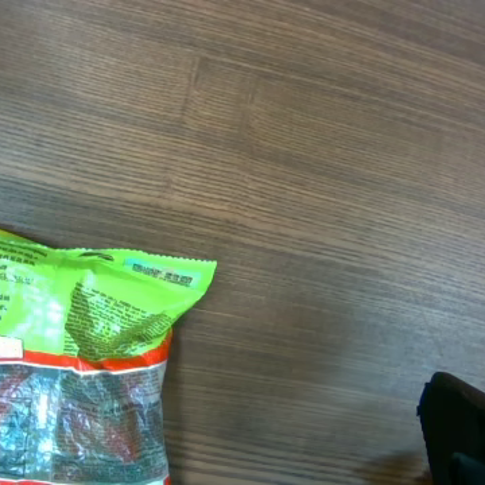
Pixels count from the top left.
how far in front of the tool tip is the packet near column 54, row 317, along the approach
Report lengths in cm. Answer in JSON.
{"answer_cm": 10.4}
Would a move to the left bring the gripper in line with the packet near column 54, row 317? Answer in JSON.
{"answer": true}
